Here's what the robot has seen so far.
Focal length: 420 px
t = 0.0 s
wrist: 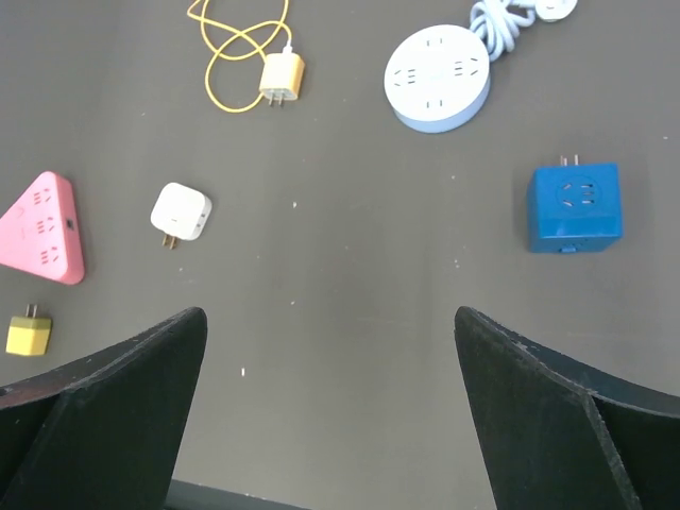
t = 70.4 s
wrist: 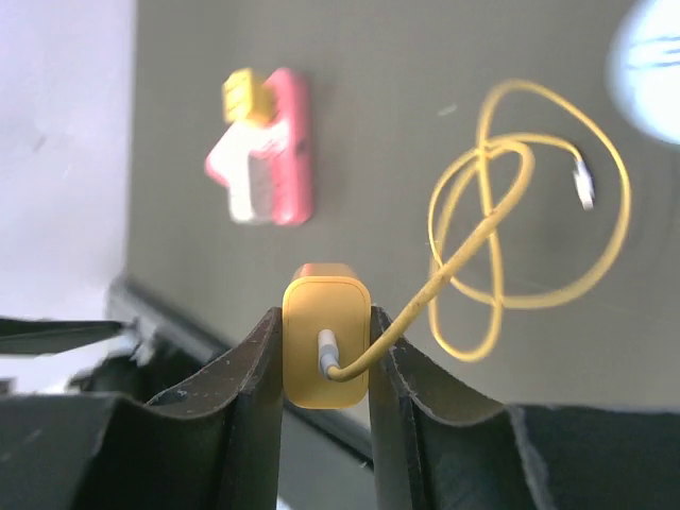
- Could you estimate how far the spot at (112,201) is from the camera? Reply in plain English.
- Depth: 31.0 inches.
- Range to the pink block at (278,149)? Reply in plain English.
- The depth is 16.6 inches.
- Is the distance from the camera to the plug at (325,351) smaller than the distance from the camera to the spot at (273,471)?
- no
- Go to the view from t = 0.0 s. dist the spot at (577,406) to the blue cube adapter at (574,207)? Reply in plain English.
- Roughly 11.3 inches in a straight line.
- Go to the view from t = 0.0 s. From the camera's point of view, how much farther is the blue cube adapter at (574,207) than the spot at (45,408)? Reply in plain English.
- The gap is 9.8 inches.
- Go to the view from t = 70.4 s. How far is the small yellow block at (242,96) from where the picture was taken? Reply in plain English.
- I'd estimate 15.0 inches.
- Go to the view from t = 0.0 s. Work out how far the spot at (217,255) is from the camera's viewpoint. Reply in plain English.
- Somewhere near 18.6 inches.
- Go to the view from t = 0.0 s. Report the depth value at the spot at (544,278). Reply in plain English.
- Somewhere near 14.5 inches.
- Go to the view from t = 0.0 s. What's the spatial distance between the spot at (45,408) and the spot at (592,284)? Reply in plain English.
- Close to 15.5 inches.
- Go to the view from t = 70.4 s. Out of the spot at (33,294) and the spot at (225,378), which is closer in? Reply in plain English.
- That would be the spot at (225,378).
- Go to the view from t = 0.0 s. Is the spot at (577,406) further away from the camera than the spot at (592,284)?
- no
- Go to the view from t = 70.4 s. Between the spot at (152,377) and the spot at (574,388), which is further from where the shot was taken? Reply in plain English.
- The farther one is the spot at (152,377).
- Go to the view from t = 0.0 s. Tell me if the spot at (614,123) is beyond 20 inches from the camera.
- no
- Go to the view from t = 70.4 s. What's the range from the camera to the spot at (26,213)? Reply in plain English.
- Looks like 27.2 inches.
